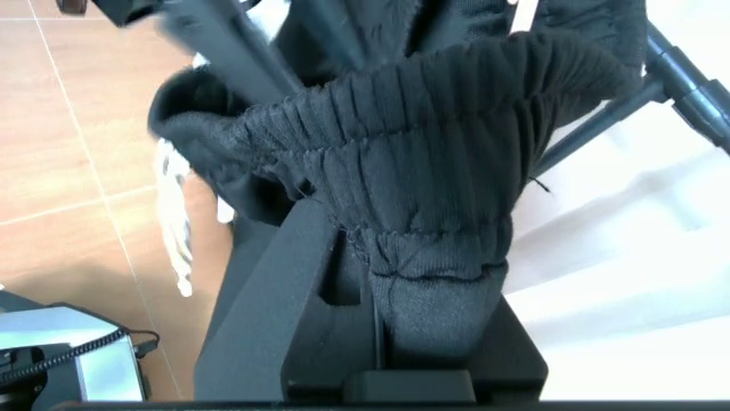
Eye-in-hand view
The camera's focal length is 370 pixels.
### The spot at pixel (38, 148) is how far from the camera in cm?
112.3

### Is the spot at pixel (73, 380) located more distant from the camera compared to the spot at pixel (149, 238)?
no

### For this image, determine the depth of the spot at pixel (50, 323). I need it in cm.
77.9

